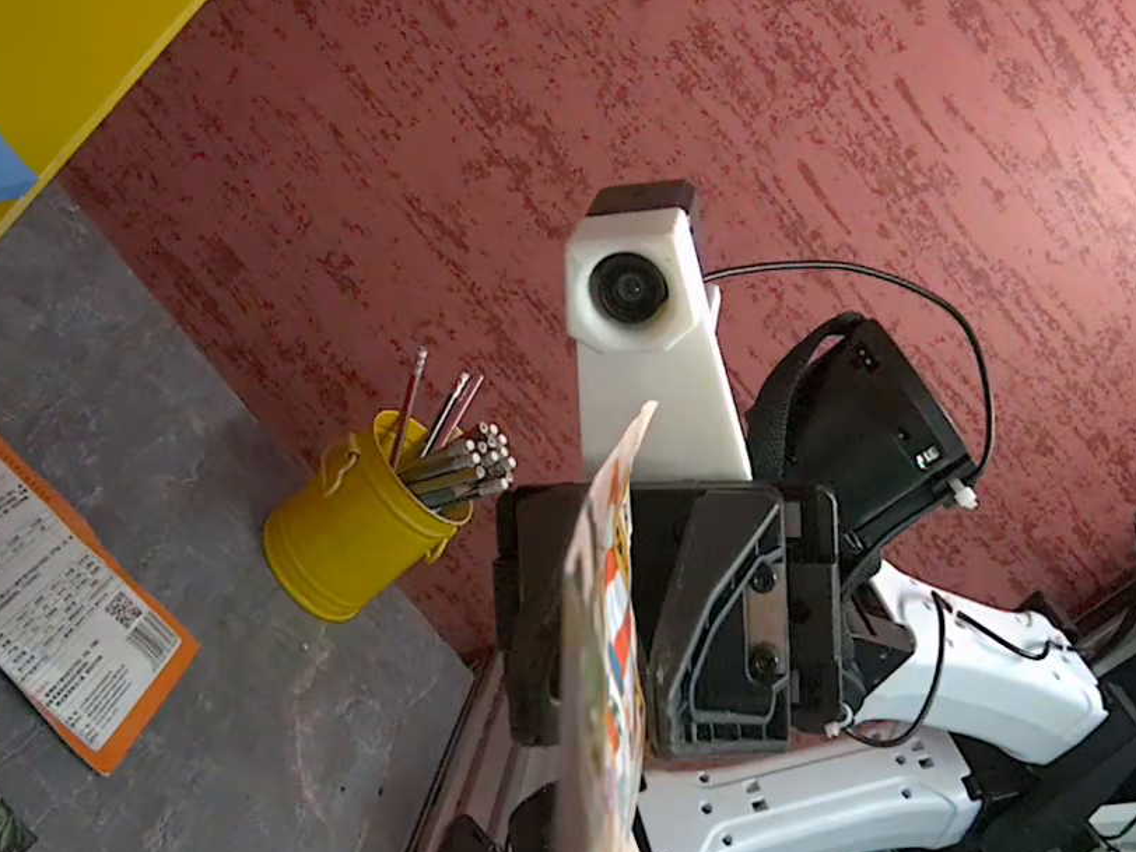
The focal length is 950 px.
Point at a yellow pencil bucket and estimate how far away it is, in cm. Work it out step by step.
Pixel: (356, 530)
Edges: (319, 471), (396, 579)
Apparent size = sqrt((396 - 319)^2 + (579 - 471)^2) = 133 px
Physical size ≈ 8.7 cm
Distance = focal length * physical size / apparent size = 950 * 8.7 / 133 = 62.1 cm
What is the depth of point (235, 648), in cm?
57.7
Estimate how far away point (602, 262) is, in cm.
26.0
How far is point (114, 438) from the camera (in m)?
0.602
